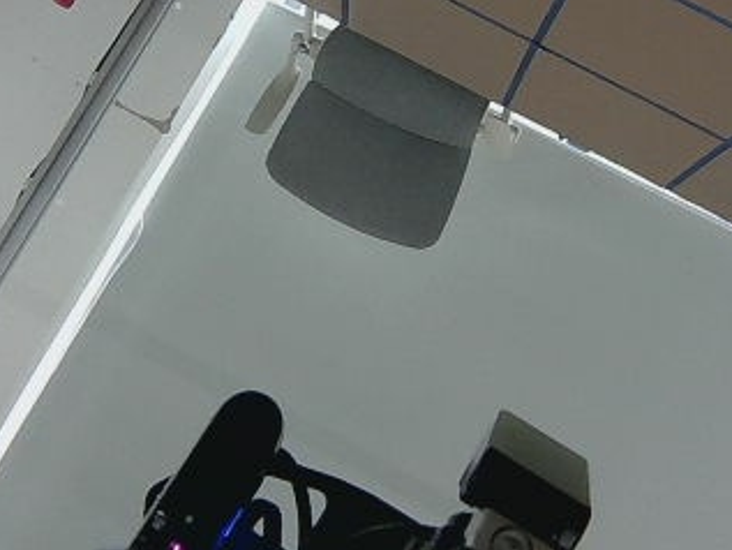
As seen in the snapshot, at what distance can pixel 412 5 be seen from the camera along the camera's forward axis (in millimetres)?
1253

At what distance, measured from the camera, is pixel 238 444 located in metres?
0.347

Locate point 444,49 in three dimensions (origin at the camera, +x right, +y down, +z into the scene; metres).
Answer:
(0.099, -0.283, 1.333)

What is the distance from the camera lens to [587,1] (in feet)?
3.371

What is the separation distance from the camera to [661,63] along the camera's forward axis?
3.538 ft

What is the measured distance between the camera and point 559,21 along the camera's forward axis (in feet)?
3.608

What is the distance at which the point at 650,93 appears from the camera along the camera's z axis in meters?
1.156

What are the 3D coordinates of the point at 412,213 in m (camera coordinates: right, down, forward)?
(0.099, -0.131, 2.292)

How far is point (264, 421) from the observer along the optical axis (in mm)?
350

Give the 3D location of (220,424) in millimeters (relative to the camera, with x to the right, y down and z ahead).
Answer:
(-46, 47, 348)

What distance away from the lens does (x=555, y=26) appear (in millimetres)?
1118

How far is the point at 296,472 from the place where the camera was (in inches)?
13.83
